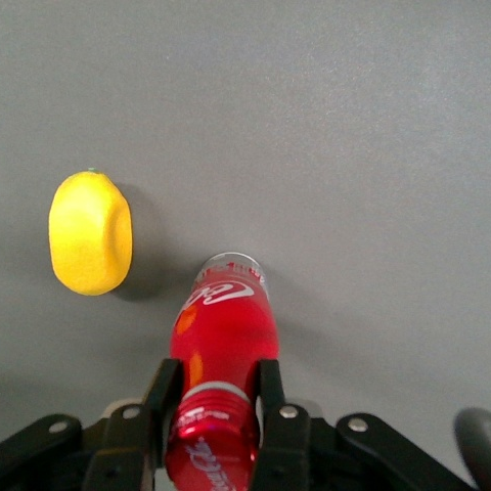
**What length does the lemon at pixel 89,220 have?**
~75mm

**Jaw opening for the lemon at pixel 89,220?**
~49mm

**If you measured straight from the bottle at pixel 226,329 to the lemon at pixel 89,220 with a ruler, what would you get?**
~119mm

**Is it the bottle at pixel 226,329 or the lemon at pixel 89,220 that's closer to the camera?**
the bottle

